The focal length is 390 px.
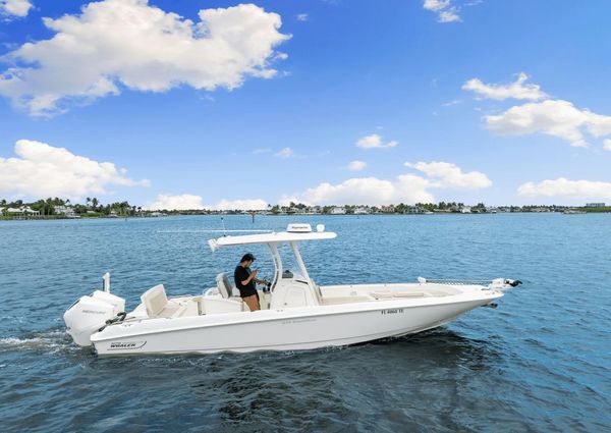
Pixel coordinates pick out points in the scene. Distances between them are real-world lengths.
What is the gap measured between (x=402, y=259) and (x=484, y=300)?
21227 millimetres

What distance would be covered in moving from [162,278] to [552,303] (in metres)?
19.2

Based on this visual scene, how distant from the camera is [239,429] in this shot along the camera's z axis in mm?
6832

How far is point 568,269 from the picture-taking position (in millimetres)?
24234

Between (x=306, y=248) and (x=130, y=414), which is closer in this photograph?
(x=130, y=414)

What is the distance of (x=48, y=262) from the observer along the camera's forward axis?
30750mm

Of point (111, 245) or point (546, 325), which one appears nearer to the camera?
point (546, 325)

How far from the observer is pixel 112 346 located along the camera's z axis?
371 inches

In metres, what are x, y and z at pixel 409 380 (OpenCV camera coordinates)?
(2.28, 3.58, 8.49)

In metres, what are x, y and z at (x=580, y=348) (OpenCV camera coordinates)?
(7.37, 3.54, 10.42)

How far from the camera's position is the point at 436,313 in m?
10.0

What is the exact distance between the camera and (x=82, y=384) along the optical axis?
27.8 feet

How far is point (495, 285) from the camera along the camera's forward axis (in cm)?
1074

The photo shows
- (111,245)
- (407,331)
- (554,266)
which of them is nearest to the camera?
(407,331)

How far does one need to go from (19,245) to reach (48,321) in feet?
142

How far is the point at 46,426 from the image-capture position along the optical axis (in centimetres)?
696

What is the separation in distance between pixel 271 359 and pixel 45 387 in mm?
4893

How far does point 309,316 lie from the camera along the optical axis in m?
9.46

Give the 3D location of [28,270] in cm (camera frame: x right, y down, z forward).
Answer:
(-1880, 366, 2638)

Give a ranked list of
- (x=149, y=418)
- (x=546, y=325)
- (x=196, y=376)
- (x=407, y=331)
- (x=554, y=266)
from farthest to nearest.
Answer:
(x=554, y=266)
(x=546, y=325)
(x=407, y=331)
(x=196, y=376)
(x=149, y=418)

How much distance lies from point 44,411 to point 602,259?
114ft

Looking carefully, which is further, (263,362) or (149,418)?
(263,362)

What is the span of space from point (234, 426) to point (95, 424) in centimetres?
255
